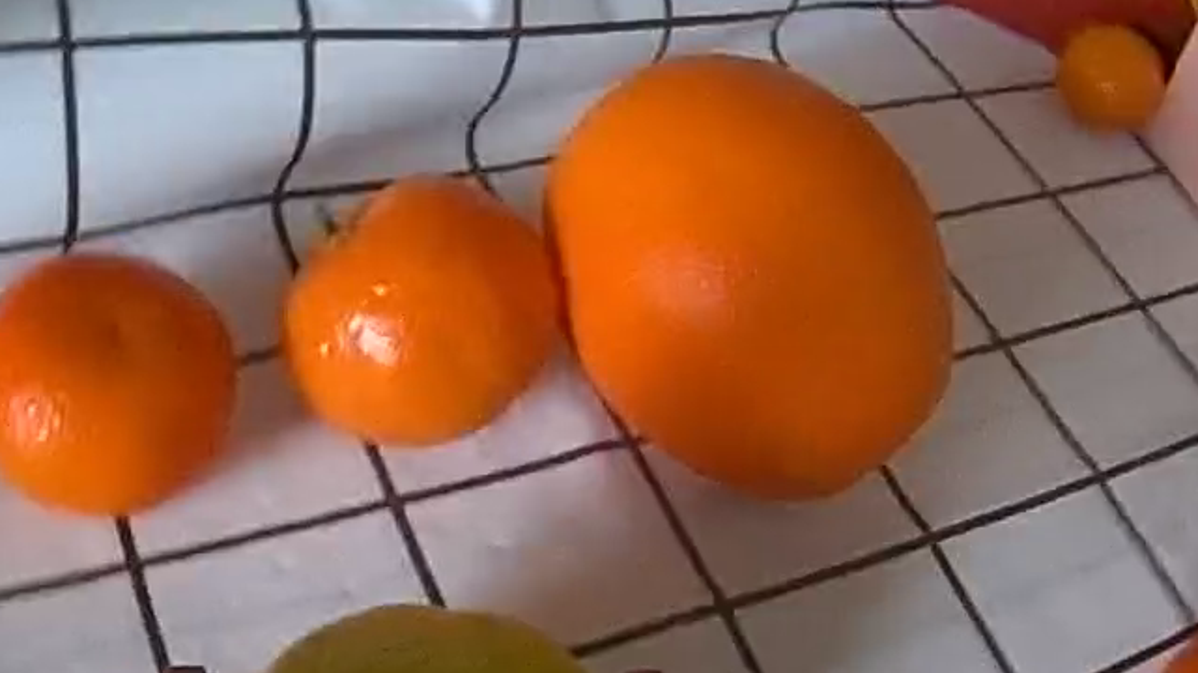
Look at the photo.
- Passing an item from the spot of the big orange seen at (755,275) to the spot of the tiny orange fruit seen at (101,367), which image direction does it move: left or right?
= left
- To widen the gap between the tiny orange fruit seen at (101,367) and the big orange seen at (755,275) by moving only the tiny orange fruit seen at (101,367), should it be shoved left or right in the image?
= left
